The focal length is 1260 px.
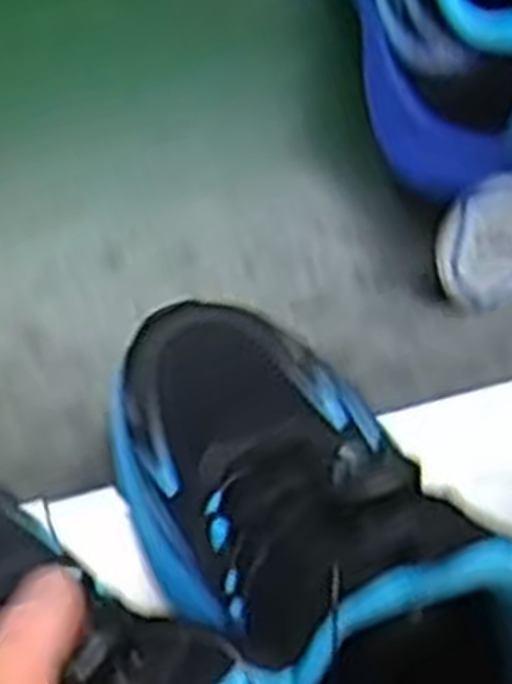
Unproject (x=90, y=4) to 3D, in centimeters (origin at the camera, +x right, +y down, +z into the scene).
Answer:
(-7.0, -14.2, 53.1)

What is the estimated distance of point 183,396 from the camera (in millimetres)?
399

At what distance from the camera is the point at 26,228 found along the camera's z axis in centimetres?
48.9

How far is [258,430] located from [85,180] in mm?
156

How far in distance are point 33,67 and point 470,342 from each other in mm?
210

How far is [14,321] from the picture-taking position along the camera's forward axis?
1.556ft

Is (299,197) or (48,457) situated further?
(299,197)

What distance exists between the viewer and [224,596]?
344mm

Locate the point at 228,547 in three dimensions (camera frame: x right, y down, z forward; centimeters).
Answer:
(-0.8, 5.8, 35.3)

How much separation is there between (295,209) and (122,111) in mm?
81

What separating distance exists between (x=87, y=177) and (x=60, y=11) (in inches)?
3.27

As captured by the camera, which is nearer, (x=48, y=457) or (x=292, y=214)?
(x=48, y=457)

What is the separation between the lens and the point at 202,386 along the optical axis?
402mm

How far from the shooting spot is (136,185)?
499mm

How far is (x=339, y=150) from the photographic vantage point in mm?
523

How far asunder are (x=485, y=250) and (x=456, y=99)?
2.41 inches

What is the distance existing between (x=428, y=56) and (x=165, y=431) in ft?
0.579

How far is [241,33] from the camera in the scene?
52.9 centimetres

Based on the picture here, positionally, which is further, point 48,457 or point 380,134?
point 380,134

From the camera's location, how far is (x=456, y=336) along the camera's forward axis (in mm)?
496

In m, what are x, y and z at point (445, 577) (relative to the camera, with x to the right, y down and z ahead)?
(0.042, 0.053, 0.283)
